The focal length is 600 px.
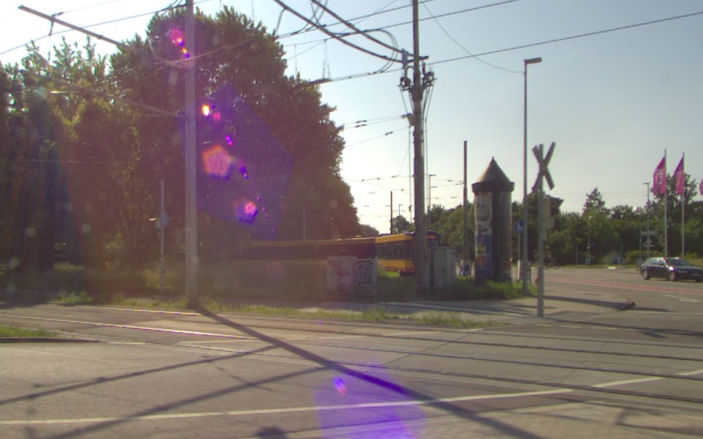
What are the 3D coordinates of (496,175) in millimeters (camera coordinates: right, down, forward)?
(5878, -1726, 25559)

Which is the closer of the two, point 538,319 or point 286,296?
point 538,319

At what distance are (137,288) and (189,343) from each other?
17770 millimetres

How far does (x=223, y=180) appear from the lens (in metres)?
41.2

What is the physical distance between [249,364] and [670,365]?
631 cm

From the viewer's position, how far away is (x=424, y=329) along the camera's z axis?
1349cm

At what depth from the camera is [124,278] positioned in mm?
28640

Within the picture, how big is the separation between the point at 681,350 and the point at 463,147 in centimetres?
2758

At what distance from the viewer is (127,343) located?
10540 millimetres

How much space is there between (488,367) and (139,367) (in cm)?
507

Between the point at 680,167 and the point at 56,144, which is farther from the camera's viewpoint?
the point at 680,167

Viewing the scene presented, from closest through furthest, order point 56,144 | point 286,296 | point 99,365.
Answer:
point 99,365 < point 286,296 < point 56,144

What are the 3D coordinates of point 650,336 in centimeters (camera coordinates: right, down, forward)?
(599, 229, 1271)

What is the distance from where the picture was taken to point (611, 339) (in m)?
12.1

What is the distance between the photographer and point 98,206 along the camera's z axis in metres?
43.9

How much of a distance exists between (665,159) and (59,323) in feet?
218

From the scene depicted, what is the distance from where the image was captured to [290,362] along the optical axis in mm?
8961

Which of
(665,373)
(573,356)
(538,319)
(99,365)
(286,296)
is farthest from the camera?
(286,296)

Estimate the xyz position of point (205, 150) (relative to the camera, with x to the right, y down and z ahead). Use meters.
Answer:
(-9.60, -4.36, 38.60)

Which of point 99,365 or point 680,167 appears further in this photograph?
point 680,167

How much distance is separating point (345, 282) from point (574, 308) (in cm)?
791

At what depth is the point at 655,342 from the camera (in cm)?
1184

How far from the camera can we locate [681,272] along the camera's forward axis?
38.2 metres
